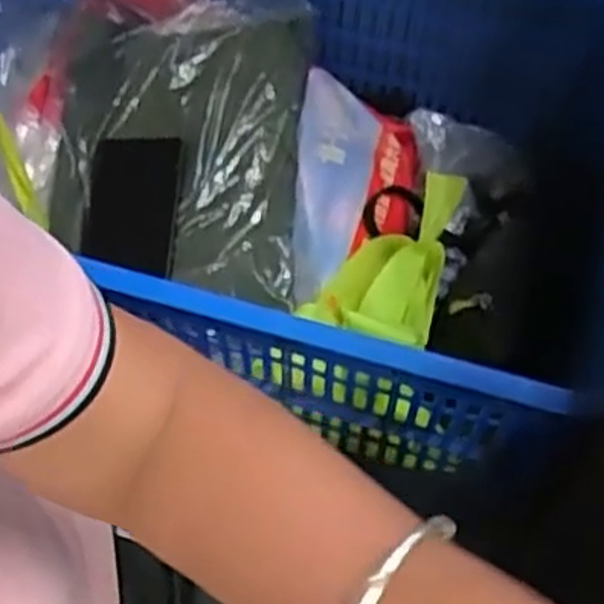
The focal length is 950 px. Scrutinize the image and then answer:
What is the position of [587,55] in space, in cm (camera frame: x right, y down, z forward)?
(25.2, -21.7, 86.9)

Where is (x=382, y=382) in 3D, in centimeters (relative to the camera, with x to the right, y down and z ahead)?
(5.6, 5.6, 66.3)

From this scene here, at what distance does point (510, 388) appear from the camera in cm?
59.6

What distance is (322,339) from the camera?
61.6 cm

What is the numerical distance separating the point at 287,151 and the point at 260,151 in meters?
0.028

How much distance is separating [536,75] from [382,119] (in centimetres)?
14.5

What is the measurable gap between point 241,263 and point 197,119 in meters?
0.140

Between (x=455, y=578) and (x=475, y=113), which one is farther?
(x=475, y=113)

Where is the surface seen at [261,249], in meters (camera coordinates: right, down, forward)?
(-0.034, -0.044, 0.795)

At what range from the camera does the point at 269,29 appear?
0.840 meters

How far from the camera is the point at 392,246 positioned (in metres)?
0.847

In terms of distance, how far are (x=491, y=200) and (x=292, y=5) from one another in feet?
0.907

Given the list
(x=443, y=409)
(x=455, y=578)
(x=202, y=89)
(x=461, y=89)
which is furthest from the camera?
(x=461, y=89)

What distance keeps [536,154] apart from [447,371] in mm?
406

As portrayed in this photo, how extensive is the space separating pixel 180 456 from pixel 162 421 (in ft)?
0.049

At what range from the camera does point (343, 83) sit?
0.941 meters

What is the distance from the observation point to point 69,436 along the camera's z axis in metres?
0.348

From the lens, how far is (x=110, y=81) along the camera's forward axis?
848 millimetres

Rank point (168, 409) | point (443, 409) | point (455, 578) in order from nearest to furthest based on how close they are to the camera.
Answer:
1. point (455, 578)
2. point (168, 409)
3. point (443, 409)

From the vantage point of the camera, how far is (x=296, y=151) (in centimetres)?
85.2

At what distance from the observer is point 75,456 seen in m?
0.350

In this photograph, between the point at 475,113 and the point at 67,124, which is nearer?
the point at 67,124

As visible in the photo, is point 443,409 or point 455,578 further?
point 443,409
